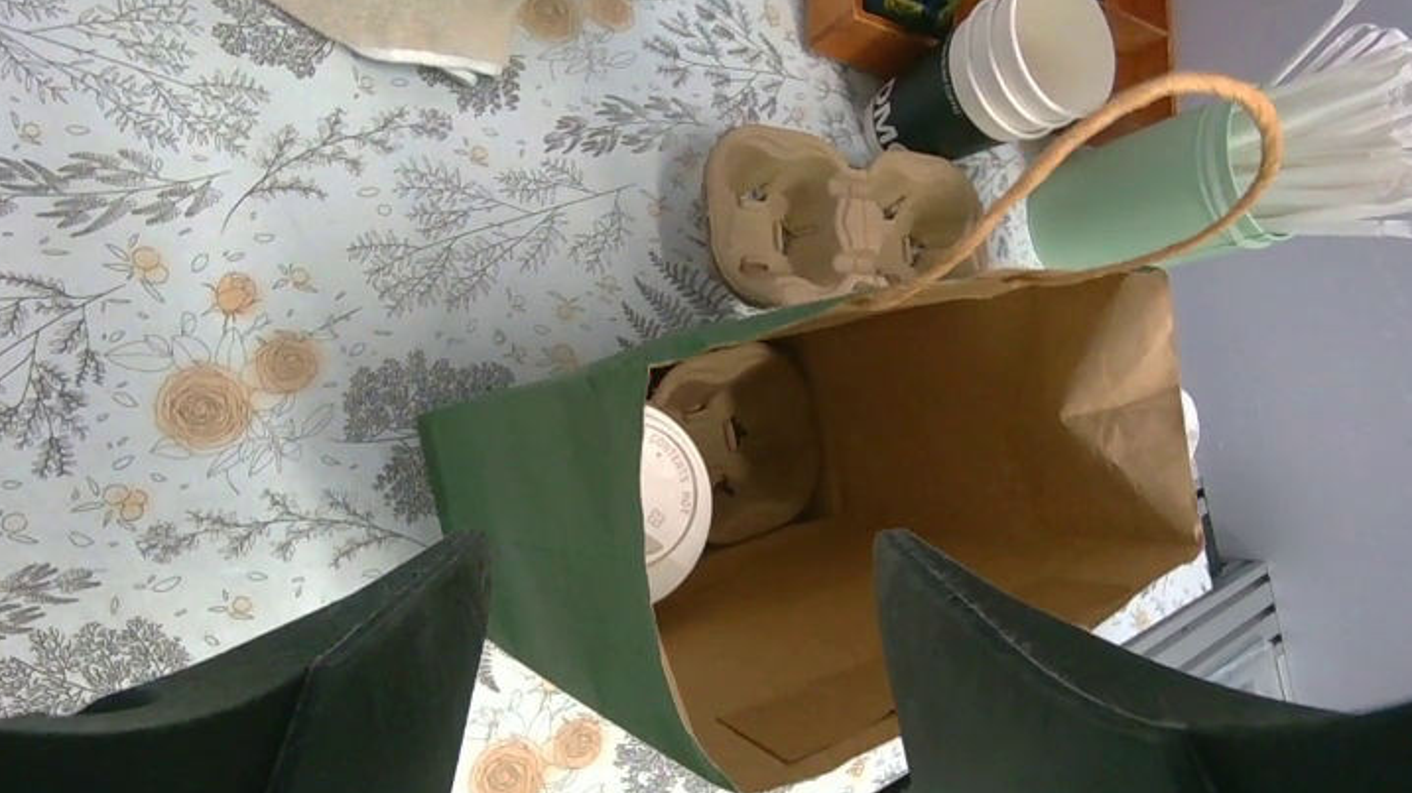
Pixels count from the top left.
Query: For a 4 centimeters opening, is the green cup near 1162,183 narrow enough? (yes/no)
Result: no
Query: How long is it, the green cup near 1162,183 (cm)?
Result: 14.7 centimeters
